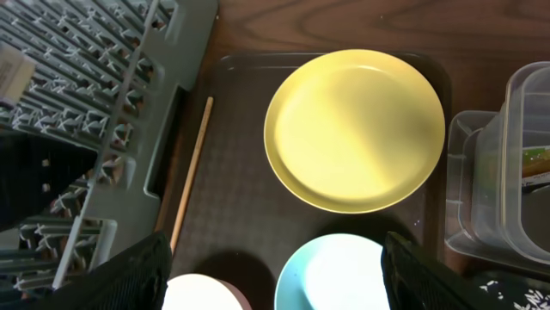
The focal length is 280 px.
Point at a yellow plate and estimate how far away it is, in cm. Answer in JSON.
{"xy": [354, 129], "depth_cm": 31.0}
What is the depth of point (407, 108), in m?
0.298
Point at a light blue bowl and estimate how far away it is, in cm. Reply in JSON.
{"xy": [339, 275], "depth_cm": 27.2}
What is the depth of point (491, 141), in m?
0.220
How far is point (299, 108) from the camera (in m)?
0.335
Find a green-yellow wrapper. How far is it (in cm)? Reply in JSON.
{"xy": [536, 162], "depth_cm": 23.8}
